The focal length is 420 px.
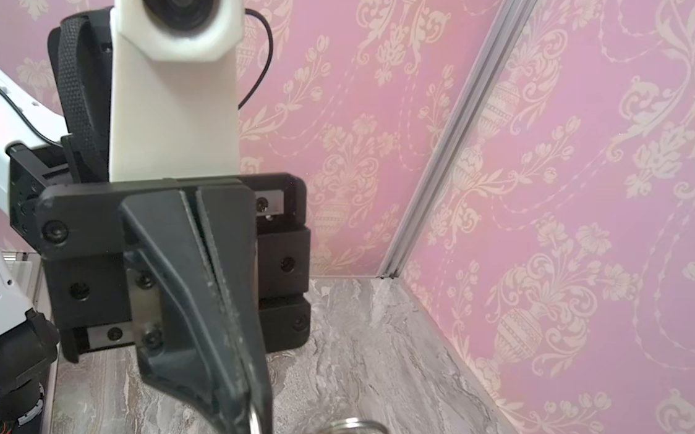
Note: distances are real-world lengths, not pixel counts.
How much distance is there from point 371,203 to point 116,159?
0.82 meters

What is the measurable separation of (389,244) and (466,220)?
19.7 centimetres

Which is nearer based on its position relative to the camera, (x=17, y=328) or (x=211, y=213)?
(x=211, y=213)

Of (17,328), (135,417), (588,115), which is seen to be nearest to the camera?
(17,328)

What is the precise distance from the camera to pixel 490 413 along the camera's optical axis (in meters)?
0.76

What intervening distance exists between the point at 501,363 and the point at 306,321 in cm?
73.2

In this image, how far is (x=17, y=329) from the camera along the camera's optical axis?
0.38 m

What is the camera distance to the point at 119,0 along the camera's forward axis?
0.377 ft

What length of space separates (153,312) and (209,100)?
0.248ft

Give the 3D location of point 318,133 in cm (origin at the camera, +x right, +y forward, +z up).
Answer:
(-6.2, 81.4, 14.5)

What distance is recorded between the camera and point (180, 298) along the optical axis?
104 mm

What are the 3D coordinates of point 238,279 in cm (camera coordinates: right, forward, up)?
(-3.0, 11.1, -1.6)

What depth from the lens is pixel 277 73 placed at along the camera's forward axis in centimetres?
72.3

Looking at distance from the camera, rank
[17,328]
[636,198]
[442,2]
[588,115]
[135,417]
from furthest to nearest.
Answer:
[442,2] > [588,115] > [636,198] > [135,417] > [17,328]

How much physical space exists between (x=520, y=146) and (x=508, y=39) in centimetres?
18.2

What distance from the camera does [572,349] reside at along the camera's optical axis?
28.09 inches

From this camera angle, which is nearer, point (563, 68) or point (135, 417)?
point (135, 417)

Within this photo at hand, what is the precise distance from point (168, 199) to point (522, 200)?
2.538 feet

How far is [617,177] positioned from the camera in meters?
0.70

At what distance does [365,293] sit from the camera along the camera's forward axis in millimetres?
931

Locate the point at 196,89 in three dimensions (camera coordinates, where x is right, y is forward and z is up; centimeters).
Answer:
(-5.5, 14.8, 4.3)

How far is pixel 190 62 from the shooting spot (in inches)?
5.18

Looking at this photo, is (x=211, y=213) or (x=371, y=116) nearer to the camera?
(x=211, y=213)
